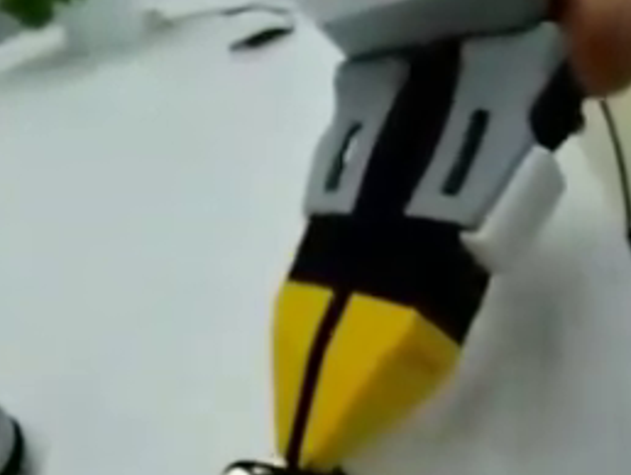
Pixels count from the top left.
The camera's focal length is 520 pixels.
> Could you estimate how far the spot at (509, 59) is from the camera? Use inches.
4.8
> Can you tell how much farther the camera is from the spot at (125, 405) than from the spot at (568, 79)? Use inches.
2.1
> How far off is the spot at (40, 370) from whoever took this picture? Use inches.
7.2
